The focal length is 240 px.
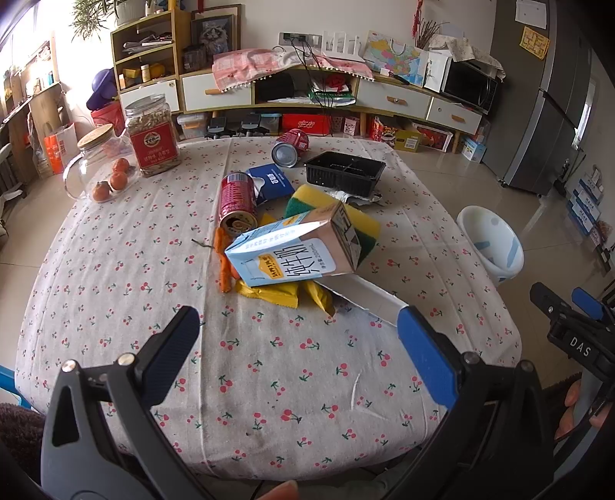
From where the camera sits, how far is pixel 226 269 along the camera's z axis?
255 mm

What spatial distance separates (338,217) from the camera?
17.2 centimetres

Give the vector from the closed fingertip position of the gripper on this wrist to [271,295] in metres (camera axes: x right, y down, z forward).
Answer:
(-0.027, 0.022, 0.112)

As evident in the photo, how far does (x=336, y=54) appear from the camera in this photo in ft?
3.316

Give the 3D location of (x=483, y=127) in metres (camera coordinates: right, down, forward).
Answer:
(1.374, -0.844, 1.189)

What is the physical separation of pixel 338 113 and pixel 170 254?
1.306 m

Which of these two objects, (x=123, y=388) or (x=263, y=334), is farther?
(x=263, y=334)

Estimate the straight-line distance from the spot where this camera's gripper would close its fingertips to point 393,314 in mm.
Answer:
108

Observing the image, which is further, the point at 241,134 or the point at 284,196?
the point at 241,134

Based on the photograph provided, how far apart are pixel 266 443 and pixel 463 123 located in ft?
5.938

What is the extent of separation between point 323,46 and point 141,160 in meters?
1.252

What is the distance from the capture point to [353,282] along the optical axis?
206 mm

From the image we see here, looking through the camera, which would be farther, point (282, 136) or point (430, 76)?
point (430, 76)

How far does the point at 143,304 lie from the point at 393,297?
27.0cm

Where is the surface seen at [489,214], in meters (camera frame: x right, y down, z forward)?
(0.452, -0.065, 0.419)

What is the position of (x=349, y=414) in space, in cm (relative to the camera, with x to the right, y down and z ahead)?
(4.7, 15.9, 17.1)

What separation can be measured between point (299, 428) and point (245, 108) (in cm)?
134.9

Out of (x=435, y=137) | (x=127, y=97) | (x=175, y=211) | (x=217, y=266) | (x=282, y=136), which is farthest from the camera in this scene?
(x=435, y=137)

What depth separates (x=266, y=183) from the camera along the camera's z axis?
361 millimetres

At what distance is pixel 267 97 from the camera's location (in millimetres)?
1099

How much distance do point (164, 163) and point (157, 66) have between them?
110.2 cm

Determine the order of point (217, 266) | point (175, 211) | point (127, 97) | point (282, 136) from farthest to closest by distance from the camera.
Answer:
point (127, 97), point (282, 136), point (175, 211), point (217, 266)

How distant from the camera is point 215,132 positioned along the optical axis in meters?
1.061

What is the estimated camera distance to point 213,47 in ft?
3.157

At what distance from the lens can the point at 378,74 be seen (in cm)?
103.1

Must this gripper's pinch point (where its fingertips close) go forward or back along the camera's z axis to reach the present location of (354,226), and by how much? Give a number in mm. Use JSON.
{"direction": "forward", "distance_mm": 76}

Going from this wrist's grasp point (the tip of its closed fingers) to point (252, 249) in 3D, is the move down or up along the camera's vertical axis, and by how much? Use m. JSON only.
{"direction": "up", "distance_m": 0.028}
